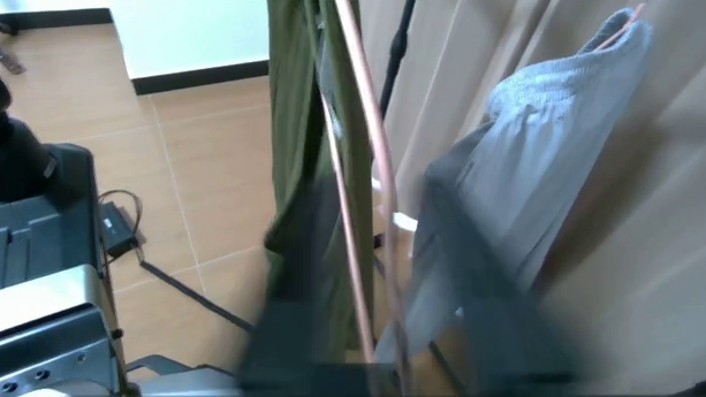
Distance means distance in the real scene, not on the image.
The estimated distance from point (196, 262) to point (187, 188) is 0.346 metres.
Of point (669, 235) and point (187, 188), nearest the camera position is point (669, 235).
From where the picture was taken, point (144, 200) is about 1.392 metres away.
In this photo, of point (604, 178) and point (675, 93), the more distant one is point (604, 178).
Depth-wise, point (196, 262) exceeds point (493, 44) by 0.481 metres.
Point (144, 200) and point (604, 178) are 1.431 metres apart.
Point (493, 44) and point (669, 235) sit about 0.469 metres from each other.
